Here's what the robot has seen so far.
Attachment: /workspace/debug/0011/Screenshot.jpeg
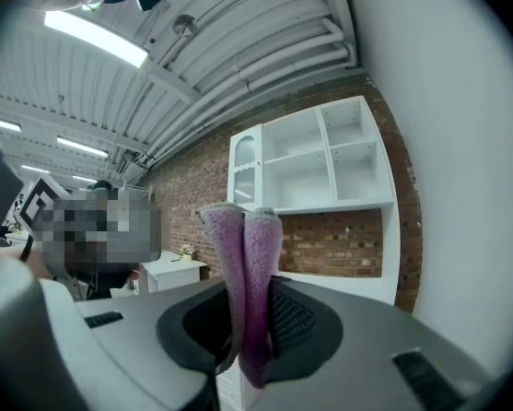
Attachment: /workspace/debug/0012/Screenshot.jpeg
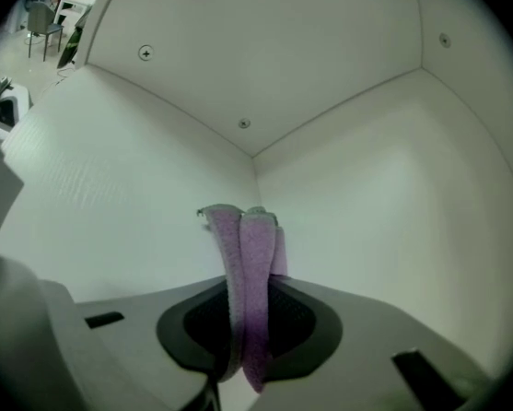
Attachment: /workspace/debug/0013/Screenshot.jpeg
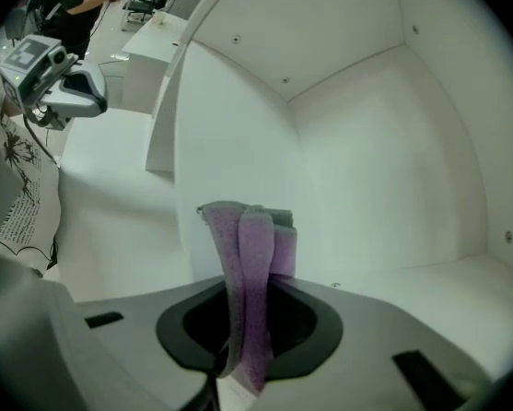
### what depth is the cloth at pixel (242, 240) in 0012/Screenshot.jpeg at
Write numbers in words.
nine centimetres

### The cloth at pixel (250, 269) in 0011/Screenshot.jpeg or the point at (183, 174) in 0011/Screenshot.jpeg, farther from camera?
the point at (183, 174) in 0011/Screenshot.jpeg

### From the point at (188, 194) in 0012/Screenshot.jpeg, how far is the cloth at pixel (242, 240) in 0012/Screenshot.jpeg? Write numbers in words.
six centimetres

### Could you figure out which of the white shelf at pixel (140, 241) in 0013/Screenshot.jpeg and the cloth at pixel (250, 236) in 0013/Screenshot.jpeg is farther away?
the white shelf

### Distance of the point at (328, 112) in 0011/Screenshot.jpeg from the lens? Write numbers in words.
seventy-six centimetres

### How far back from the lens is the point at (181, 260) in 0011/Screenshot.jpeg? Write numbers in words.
one hundred forty-six centimetres

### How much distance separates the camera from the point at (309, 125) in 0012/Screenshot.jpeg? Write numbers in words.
seventeen centimetres

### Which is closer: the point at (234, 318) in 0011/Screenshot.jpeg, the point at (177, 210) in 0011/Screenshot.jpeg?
the point at (234, 318) in 0011/Screenshot.jpeg

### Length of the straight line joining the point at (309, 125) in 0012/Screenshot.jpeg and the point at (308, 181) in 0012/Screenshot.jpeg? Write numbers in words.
eight centimetres

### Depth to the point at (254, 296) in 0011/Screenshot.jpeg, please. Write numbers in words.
nine centimetres

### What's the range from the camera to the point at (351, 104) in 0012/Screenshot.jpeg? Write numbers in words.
fourteen centimetres

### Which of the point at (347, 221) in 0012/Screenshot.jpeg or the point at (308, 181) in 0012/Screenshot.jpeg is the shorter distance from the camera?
the point at (347, 221) in 0012/Screenshot.jpeg

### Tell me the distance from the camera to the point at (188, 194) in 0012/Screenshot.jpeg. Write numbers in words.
twelve centimetres

